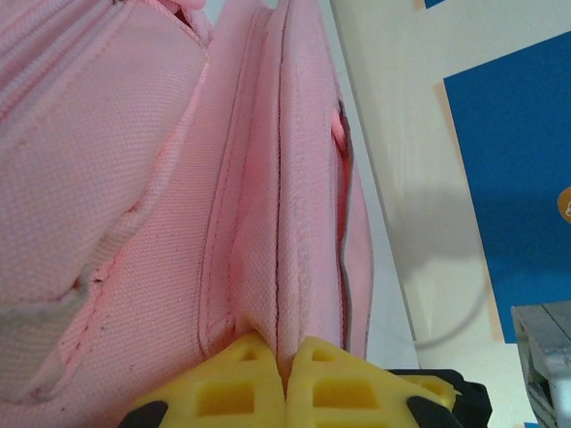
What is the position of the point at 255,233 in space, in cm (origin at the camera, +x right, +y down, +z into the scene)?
(-0.8, 0.5, 10.3)

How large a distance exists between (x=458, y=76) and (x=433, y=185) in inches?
6.63

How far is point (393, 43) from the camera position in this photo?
0.616 meters

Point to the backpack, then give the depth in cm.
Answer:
[117,179], 9.1 cm

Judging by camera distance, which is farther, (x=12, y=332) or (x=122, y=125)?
(x=122, y=125)

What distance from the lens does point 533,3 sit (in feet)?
1.687

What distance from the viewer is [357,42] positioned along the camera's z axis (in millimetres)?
645

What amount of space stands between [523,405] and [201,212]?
0.671 meters

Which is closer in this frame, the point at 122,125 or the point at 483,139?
the point at 122,125

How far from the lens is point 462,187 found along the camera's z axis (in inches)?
23.14

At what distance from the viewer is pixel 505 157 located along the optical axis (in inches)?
21.77

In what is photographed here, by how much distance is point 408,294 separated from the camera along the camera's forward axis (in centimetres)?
65.0

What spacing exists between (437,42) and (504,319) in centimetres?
43.6

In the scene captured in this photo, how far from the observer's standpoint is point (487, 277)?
0.584 m

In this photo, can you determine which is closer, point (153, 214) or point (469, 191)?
point (153, 214)

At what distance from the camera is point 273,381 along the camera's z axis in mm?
69

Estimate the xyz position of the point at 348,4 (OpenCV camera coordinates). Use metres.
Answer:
(0.108, -0.358, 0.646)

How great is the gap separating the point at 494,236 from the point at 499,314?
122 mm
